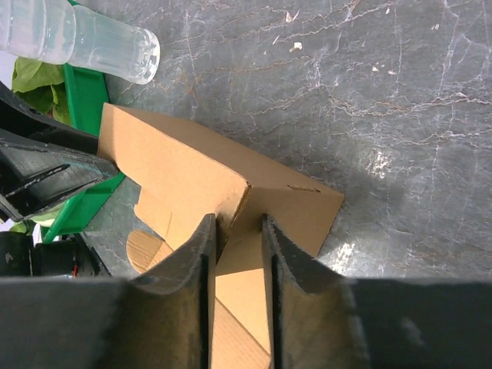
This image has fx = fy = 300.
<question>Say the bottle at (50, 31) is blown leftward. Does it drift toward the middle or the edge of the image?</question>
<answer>the edge</answer>
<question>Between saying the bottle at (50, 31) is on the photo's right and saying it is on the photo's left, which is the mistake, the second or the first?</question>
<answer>the first</answer>
